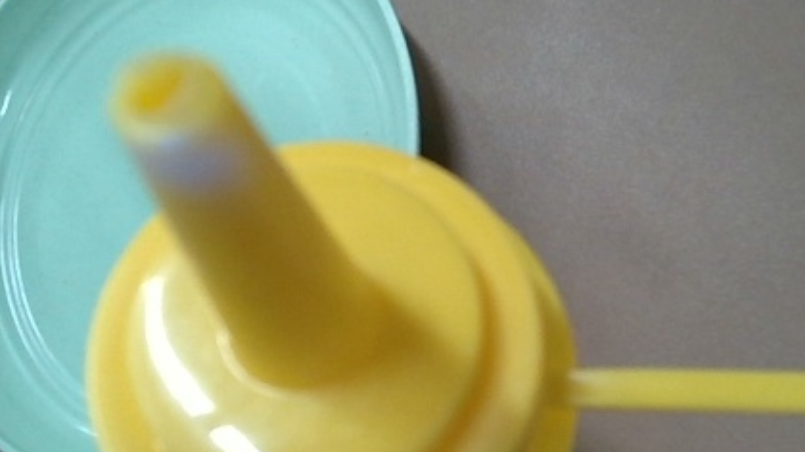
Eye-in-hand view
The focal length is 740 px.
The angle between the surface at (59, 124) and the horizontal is 11°.
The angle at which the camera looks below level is 63°.
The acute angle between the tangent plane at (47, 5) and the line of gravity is 46°.
